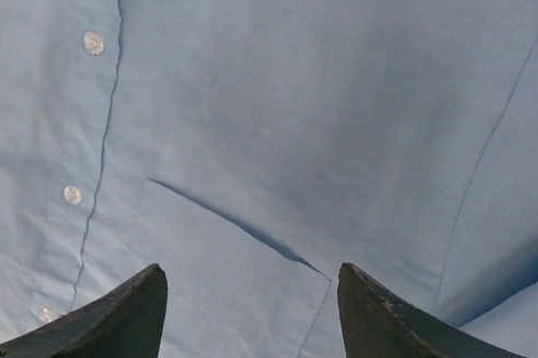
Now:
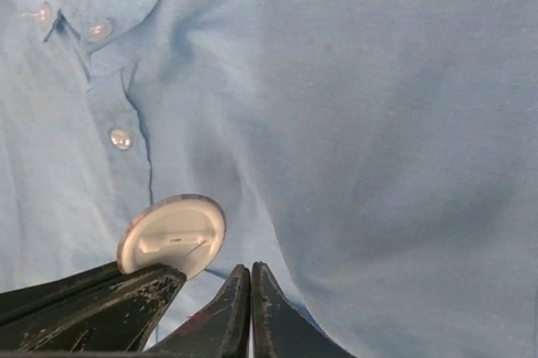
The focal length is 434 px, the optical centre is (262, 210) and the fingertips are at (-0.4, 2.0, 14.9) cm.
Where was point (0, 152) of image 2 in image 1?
out of view
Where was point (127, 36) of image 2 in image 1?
out of view
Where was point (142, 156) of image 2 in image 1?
[111, 65]
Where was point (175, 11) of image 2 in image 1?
out of view
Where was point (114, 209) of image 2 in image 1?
[65, 112]
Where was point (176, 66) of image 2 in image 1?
out of view
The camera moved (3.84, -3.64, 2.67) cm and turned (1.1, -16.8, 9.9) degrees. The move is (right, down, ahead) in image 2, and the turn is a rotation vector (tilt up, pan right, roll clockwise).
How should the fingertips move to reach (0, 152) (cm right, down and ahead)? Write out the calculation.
In image 1: out of view, so can't triangulate
Depth ≈ 30.1 cm
Right of the camera ≈ -18.4 cm
Down from the camera ≈ -4.1 cm
From the fingertips = (right, down, depth) − fingertips = (-18.4, -4.1, 30.1) − (-0.4, 2.0, 14.9) = (-18.0, -6.1, 15.2) cm
Between the fingers? no
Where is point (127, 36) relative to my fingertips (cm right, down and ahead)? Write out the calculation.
In image 1: out of view, so can't triangulate
Depth ≈ 17.2 cm
Right of the camera = (x − centre x) × depth / focal length = (127 − 262) × 17.2 / 434 = -5.4 cm
Down from the camera = (y − centre y) × depth / focal length = (36 − 210) × 17.2 / 434 = -6.9 cm
From the fingertips = (right, down, depth) − fingertips = (-5.4, -6.9, 17.2) − (-0.4, 2.0, 14.9) = (-5.0, -8.9, 2.3) cm
Between the fingers? no
